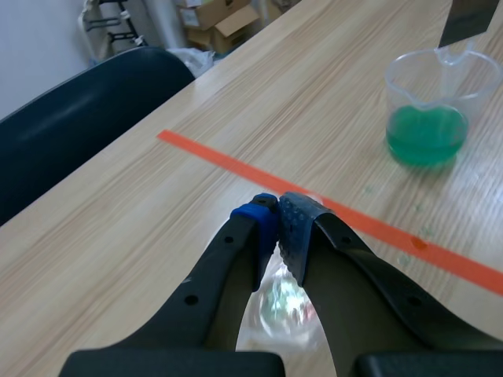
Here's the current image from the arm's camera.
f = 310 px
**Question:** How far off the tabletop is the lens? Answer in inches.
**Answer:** 10.1 inches

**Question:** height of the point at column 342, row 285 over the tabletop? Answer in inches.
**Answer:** 6.7 inches

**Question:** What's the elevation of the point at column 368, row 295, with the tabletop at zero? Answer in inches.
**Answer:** 7.1 inches

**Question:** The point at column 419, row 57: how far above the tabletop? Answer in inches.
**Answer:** 3.2 inches

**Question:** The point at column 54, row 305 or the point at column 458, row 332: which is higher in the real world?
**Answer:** the point at column 458, row 332

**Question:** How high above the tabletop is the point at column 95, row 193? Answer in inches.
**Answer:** 0.0 inches

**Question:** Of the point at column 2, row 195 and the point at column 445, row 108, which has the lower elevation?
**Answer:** the point at column 2, row 195

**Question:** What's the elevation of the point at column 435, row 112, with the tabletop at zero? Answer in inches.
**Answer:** 2.7 inches

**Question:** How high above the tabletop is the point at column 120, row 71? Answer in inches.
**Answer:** 2.2 inches

